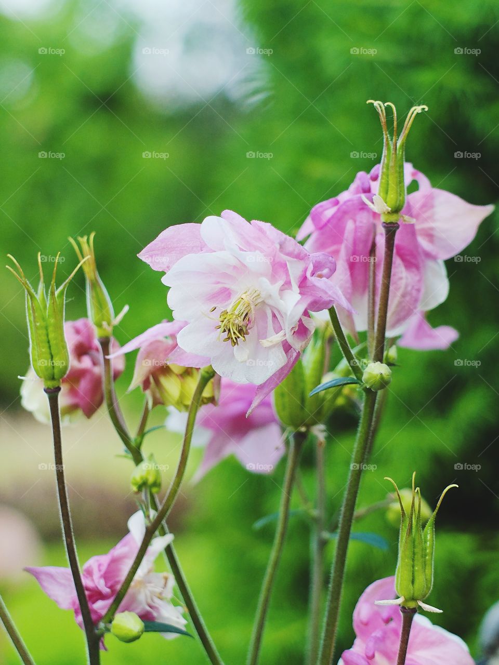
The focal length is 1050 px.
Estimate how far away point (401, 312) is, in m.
0.274
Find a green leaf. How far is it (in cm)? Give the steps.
Position in the image: (364, 539)
Edge pixels: (325, 533), (387, 543)
Size in the image = sqrt((387 - 325)^2 + (543 - 533)^2) = 63 px
True size ≈ 1.8 cm
Distance from the camera = focal length * true size / size in the image = 1050 * 1.8 / 63 = 30.0 cm
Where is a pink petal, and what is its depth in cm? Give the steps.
Position in the image: (173, 246)
Edge pixels: (143, 261), (200, 233)
Size in the image = sqrt((200 - 143)^2 + (261 - 233)^2) = 64 px
True size ≈ 1.5 cm
Distance from the camera = focal length * true size / size in the image = 1050 * 1.5 / 64 = 24.6 cm
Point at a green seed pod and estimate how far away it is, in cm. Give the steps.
Position in the image: (46, 325)
Edge pixels: (38, 254), (54, 386)
Size in the image = sqrt((54 - 38)^2 + (386 - 254)^2) = 133 px
True size ≈ 3.0 cm
Distance from the camera = focal length * true size / size in the image = 1050 * 3.0 / 133 = 23.7 cm
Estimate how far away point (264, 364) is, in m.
0.236
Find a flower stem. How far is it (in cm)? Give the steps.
Position in the image: (170, 494)
Edge pixels: (108, 622), (211, 369)
Size in the image = sqrt((211 - 108)^2 + (622 - 369)^2) = 273 px
True size ≈ 6.5 cm
Distance from the camera = focal length * true size / size in the image = 1050 * 6.5 / 273 = 25.0 cm
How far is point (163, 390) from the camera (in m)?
0.273
